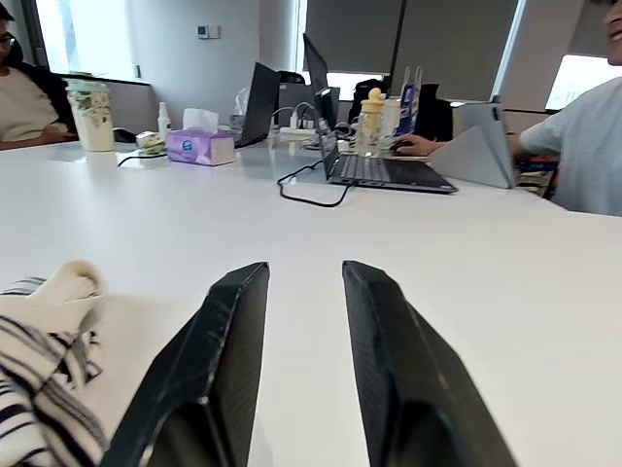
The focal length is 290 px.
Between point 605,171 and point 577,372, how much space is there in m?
0.751

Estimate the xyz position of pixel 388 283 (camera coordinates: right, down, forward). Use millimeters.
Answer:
(20, 8, 75)

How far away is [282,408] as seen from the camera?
0.158 metres

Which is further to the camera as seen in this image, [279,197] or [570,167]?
[570,167]

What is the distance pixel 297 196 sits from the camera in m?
0.537

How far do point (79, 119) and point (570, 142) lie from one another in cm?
123.6

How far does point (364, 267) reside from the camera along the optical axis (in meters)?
0.088

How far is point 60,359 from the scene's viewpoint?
0.154 metres

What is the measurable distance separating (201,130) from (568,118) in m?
0.947

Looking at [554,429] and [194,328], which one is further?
[554,429]

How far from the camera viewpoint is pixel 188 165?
2.367 feet

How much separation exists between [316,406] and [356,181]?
541 millimetres

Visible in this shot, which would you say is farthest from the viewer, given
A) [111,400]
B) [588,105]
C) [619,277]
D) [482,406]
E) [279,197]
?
[588,105]

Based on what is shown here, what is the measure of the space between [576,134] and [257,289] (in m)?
0.998

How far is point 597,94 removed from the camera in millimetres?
713

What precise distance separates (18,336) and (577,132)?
1.066 metres

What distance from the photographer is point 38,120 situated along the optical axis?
3.990 feet

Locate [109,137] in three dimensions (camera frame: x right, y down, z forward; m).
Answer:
(-0.525, -0.296, 0.775)

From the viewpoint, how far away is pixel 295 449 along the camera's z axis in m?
0.139

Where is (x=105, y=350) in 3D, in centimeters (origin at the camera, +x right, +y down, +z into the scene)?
(-12.7, 6.3, 18.4)

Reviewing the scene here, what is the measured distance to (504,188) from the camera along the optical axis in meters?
0.779

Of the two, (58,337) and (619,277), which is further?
(619,277)

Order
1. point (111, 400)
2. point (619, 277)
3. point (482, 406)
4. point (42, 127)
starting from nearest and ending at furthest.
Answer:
point (482, 406)
point (111, 400)
point (619, 277)
point (42, 127)
